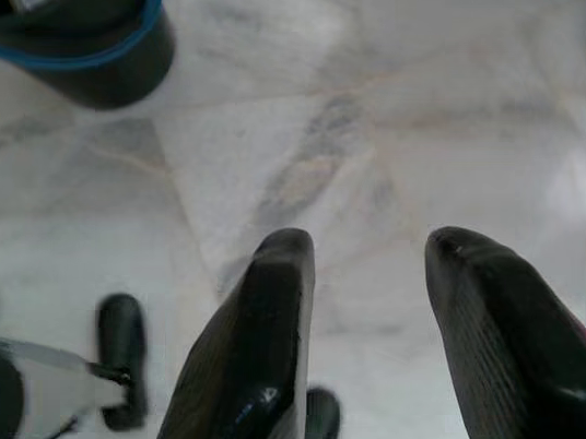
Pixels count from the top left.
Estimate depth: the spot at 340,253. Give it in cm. roughly 70.3 cm
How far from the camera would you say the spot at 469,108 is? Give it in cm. roughly 74.8 cm
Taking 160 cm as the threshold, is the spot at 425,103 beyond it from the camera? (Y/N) N
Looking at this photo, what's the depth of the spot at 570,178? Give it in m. roughly 0.718 m
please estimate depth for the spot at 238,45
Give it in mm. roughly 778 mm
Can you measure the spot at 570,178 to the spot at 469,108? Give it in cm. roughly 19.9 cm
